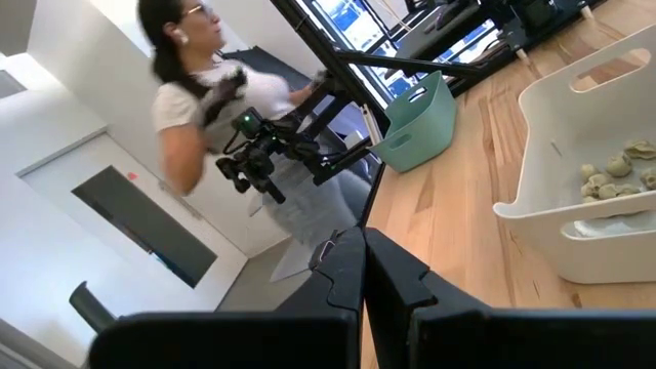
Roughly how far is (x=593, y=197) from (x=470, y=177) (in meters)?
0.168

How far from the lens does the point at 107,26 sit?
2.688 m

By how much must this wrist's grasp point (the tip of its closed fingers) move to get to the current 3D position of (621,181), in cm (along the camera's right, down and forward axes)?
(22.7, -2.1, 16.5)

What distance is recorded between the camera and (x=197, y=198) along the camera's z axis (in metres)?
3.581

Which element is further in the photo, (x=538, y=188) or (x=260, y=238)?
(x=260, y=238)

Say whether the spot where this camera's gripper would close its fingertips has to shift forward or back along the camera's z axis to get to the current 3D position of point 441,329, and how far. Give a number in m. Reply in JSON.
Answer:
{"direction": "back", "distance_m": 0.062}

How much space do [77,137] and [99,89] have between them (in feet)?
1.662

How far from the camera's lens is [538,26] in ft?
1.972

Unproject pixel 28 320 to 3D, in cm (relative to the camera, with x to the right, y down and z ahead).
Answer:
(-224.5, 98.7, 242.6)

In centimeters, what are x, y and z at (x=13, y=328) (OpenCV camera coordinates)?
(-220.0, 98.0, 227.6)

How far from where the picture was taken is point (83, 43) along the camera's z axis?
2830 mm

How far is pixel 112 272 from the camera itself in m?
2.919

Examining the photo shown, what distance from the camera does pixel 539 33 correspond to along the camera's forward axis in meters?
0.595

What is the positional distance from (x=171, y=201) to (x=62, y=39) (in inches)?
67.59

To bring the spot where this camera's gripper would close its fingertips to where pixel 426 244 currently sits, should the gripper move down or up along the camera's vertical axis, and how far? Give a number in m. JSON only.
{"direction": "down", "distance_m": 0.053}

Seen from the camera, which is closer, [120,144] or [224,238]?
[120,144]

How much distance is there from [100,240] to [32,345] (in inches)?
37.88

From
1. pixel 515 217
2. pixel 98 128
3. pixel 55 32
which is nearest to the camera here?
pixel 515 217

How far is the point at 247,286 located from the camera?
3.349 metres

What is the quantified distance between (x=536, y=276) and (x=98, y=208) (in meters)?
3.726

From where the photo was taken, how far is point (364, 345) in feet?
1.152

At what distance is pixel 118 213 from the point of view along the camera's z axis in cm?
322.3

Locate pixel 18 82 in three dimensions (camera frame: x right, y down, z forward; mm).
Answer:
(-2839, -925, 2978)

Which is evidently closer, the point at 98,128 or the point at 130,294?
the point at 130,294

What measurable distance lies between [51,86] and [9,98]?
13.81 inches

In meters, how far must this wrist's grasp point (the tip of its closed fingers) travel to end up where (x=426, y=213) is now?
0.366

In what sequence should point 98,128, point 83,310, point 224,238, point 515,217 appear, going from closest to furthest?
point 515,217
point 83,310
point 98,128
point 224,238
